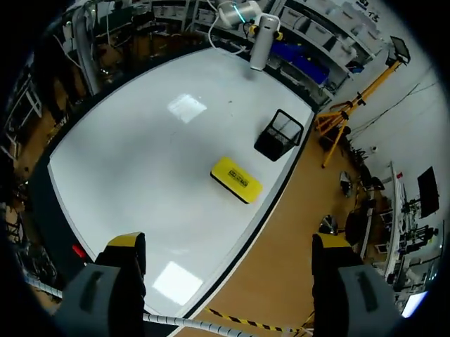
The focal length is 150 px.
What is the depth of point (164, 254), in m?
0.239
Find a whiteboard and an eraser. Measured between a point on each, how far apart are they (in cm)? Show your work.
Whiteboard: at (140, 154), depth ≈ 29.6 cm
Eraser: at (235, 180), depth ≈ 30.6 cm
Gap across the image ≈ 22.4 cm
Depth gap = 30.6 − 29.6 = 1.0 cm
Total distance = √(gap across the image² + depth gap²) = √(22.4² + 1.0²) = 22.4 cm
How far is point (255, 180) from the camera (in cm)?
31.6
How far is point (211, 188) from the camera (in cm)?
31.3
